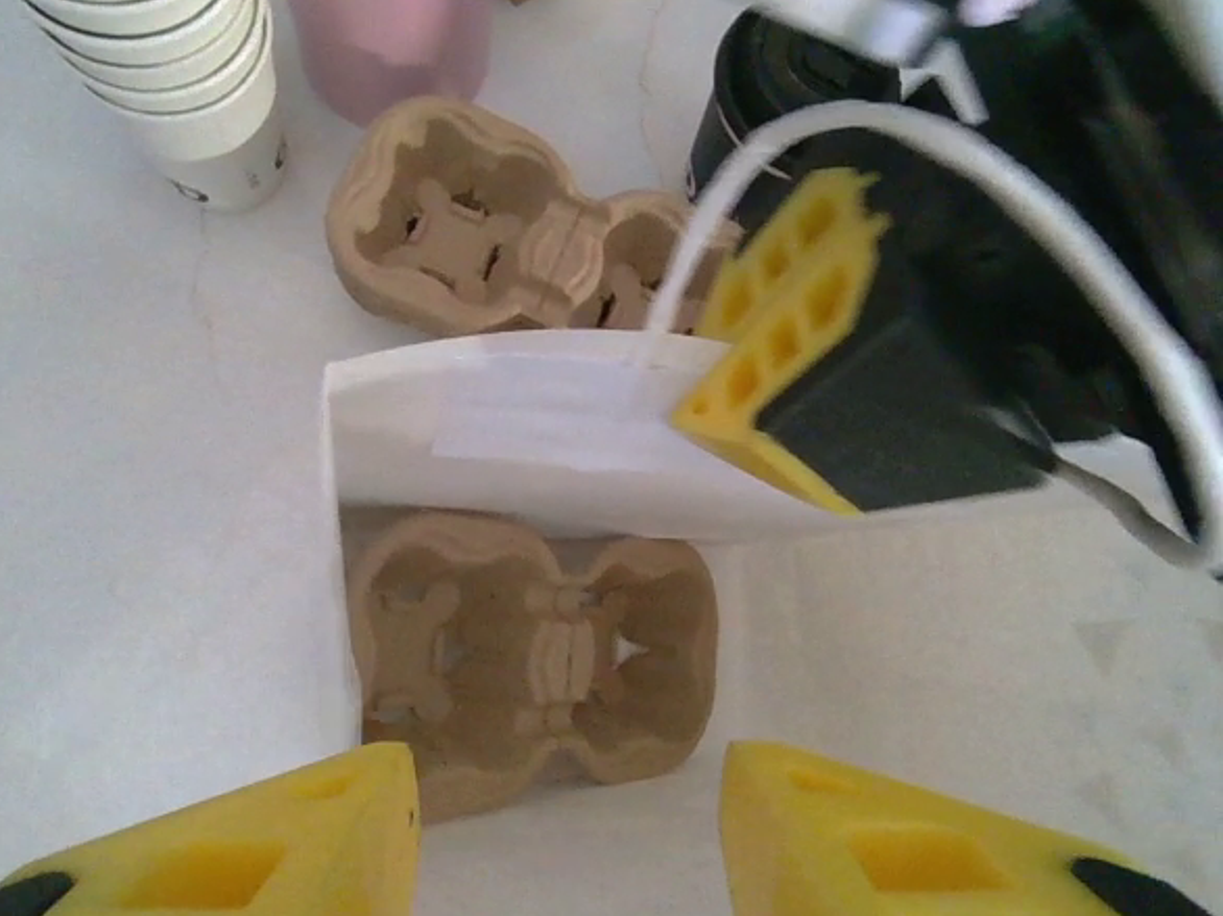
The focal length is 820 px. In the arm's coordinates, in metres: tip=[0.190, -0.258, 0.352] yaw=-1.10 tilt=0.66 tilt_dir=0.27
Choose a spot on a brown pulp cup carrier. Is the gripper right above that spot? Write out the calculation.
Brown pulp cup carrier: at (531, 656)
Where the gripper would land: (477, 677)
Offset right in the image ≈ 0.022 m
Offset up in the image ≈ 0.009 m
Image right, in the arm's axes = (cos(yaw), sin(yaw)) = (cos(-1.10), sin(-1.10)) = (0.454, -0.891)
Image up, in the arm's axes = (-sin(yaw), cos(yaw)) = (0.891, 0.454)
Move = offset right · image right + offset up · image up = 0.022 · (0.454, -0.891) + 0.009 · (0.891, 0.454) = (0.018, -0.016) m
New position = tip + move = (0.190, -0.258) + (0.018, -0.016) = (0.208, -0.274) m
Distance to move = √(0.018² + (-0.016)²) = 0.024 m
Lined up (within 0.02 m)? 0.024 ≥ 0.02, so no
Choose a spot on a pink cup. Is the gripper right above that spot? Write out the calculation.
Pink cup: at (395, 32)
Where the gripper would land: (477, 677)
Offset right in the image ≈ -0.041 m
Offset up in the image ≈ 0.296 m
Image right, in the arm's axes = (cos(yaw), sin(yaw)) = (cos(-1.10), sin(-1.10)) = (0.454, -0.891)
Image up, in the arm's axes = (-sin(yaw), cos(yaw)) = (0.891, 0.454)
Move = offset right · image right + offset up · image up = -0.041 · (0.454, -0.891) + 0.296 · (0.891, 0.454) = (0.245, 0.171) m
New position = tip + move = (0.190, -0.258) + (0.245, 0.171) = (0.435, -0.087) m
Distance to move = √(0.245² + 0.171²) = 0.299 m
Lined up (within 0.02 m)? 0.299 ≥ 0.02, so no
